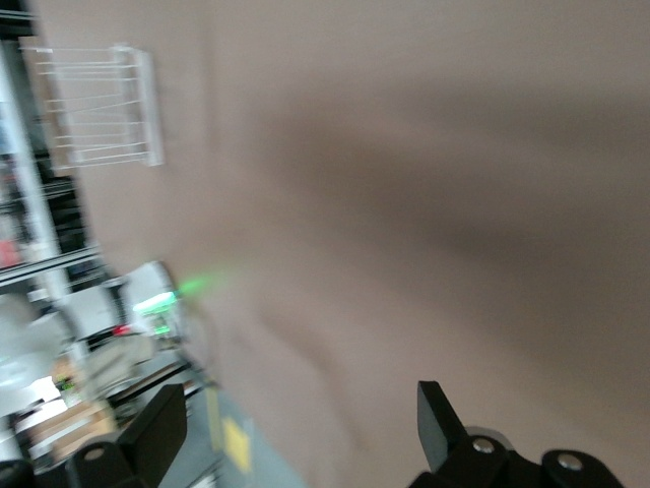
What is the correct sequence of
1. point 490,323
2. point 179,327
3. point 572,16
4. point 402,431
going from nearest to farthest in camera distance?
point 572,16 → point 490,323 → point 402,431 → point 179,327

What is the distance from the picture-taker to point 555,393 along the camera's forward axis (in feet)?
1.262

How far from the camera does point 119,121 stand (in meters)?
0.923

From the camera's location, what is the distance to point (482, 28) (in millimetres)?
334

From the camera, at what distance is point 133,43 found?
81.8 cm

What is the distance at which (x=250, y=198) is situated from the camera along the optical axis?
672mm

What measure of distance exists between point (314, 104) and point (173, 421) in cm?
43.8

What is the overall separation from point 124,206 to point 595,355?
1229 millimetres

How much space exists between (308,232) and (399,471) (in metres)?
0.393

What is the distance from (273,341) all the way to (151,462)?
0.655m

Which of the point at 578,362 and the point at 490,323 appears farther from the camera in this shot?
the point at 490,323

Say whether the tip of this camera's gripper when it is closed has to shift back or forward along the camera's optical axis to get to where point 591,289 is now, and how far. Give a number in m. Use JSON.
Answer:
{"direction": "forward", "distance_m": 0.170}

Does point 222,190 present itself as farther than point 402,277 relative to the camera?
Yes

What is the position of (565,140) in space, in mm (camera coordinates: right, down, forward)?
(192, -85, 315)

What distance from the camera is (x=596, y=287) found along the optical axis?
0.330m

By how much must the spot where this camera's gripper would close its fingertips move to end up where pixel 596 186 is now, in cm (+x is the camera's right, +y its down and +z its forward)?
(22.4, -10.7, 14.5)

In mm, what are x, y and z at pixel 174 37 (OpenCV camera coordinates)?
(-274, -371, 695)

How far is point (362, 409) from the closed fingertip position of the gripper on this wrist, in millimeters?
504

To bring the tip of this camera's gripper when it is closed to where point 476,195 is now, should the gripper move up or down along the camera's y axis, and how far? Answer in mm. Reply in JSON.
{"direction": "up", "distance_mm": 108}

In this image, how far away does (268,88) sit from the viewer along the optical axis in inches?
21.82

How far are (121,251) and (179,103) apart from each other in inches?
31.96

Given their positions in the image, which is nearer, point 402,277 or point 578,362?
point 578,362

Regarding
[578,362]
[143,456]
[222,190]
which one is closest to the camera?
[143,456]

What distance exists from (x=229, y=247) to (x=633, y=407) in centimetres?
65.3

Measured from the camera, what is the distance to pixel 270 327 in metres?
0.757

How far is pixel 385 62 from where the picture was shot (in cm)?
41.0

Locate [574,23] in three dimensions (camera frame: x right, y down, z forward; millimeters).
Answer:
(183, -164, 289)
